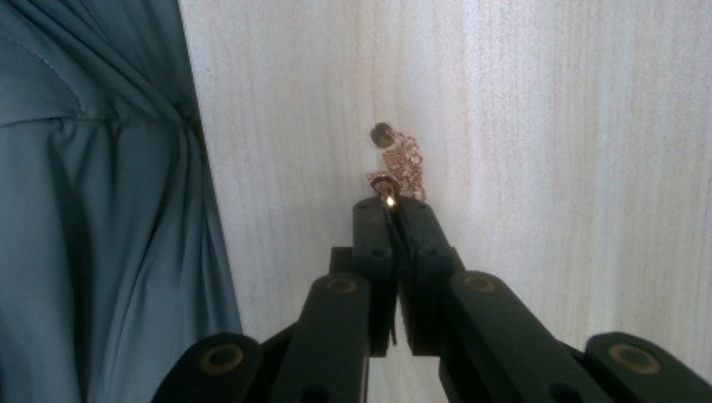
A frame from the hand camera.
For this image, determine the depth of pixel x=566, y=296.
11.0 cm
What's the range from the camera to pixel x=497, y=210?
10.5 cm
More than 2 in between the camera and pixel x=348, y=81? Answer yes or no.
Yes
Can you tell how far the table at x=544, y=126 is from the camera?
9.9 cm
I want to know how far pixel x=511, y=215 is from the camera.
10.5 cm
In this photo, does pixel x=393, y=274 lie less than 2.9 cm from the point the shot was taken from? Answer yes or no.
No
